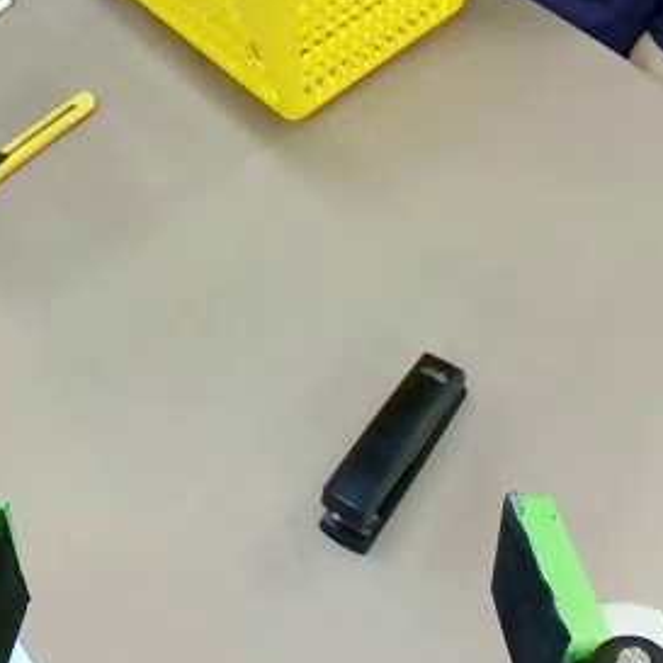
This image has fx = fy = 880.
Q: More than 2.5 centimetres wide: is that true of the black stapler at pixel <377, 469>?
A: yes
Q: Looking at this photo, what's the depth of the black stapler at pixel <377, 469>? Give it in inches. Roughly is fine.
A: Along the camera's viewing axis, the black stapler at pixel <377, 469> is 18 inches out.
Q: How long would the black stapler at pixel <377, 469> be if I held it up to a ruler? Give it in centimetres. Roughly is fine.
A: Lengthwise, the black stapler at pixel <377, 469> comes in at around 12 centimetres.
